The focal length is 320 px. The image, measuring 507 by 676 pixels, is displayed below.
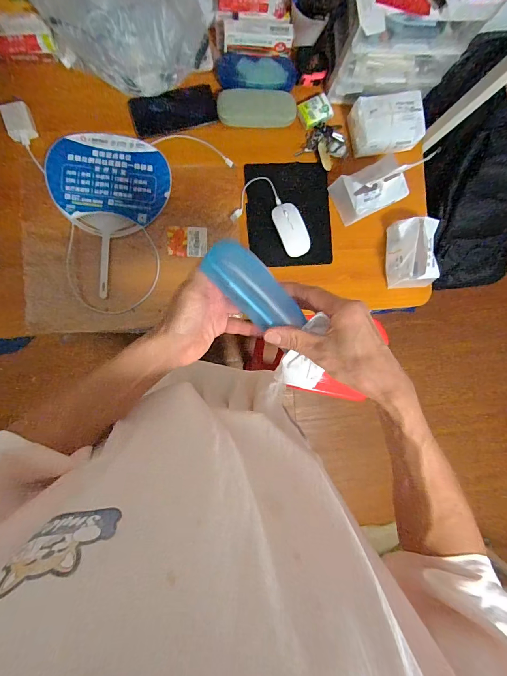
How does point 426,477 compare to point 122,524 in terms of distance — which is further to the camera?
point 426,477

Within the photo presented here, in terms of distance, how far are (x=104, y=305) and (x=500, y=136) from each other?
94.2 cm

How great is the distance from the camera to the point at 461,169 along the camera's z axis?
778mm

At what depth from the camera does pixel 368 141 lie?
0.62m

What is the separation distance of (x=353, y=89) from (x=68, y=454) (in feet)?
2.55

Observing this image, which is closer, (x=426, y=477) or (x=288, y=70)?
(x=426, y=477)

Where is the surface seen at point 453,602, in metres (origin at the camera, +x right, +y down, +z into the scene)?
(0.179, 0.236, 0.281)

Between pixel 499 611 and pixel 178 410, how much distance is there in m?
0.35

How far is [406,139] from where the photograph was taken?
2.070 feet

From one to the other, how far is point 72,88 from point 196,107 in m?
0.24

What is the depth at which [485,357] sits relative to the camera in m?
1.52

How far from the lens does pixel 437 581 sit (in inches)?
11.68

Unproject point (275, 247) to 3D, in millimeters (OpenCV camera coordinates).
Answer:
(46, -188, 656)

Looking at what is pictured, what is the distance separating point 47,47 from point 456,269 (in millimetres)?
1068

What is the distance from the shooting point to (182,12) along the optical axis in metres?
0.50

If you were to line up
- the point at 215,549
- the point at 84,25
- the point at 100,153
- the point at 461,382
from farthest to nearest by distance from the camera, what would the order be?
1. the point at 461,382
2. the point at 100,153
3. the point at 84,25
4. the point at 215,549

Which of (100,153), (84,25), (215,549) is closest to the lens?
(215,549)

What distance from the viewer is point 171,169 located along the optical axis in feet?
2.04

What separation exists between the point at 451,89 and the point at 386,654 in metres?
1.00

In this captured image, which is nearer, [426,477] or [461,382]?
[426,477]

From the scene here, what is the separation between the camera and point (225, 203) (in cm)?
64.4

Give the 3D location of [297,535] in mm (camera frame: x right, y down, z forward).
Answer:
(36, 160, 256)

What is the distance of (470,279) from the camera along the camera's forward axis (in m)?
0.95
